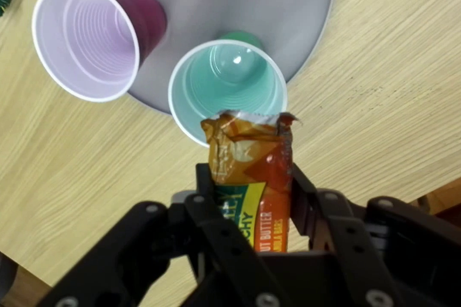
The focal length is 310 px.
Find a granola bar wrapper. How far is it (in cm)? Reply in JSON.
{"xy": [248, 138], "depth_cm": 14.6}
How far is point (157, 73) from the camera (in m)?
0.375
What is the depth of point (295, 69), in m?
0.335
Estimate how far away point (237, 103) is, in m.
0.339
